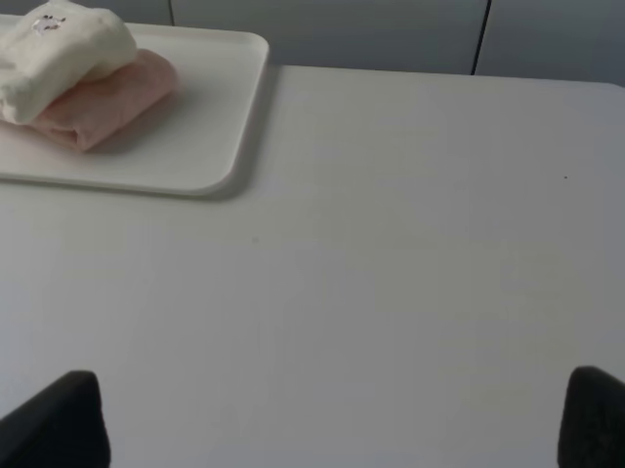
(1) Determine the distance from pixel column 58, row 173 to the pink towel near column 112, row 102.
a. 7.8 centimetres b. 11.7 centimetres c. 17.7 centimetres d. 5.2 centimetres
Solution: a.
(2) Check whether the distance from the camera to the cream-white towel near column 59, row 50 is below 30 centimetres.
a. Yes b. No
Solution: b.
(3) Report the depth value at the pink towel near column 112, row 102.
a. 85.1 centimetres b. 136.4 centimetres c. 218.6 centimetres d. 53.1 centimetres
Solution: d.
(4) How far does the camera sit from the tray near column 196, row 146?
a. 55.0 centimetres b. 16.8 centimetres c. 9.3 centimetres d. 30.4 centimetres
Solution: a.
